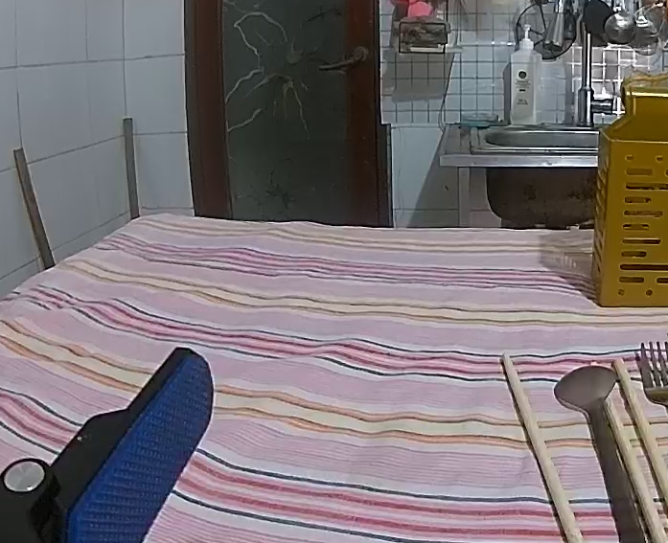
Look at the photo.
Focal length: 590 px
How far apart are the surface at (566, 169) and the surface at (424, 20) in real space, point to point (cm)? 61.4 cm.
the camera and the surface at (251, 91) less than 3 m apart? Yes.
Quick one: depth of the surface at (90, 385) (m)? 0.339 m.
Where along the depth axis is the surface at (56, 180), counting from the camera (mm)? 1548 mm.
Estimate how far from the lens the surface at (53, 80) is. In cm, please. 148.0 cm.
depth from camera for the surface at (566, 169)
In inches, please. 44.5 in.
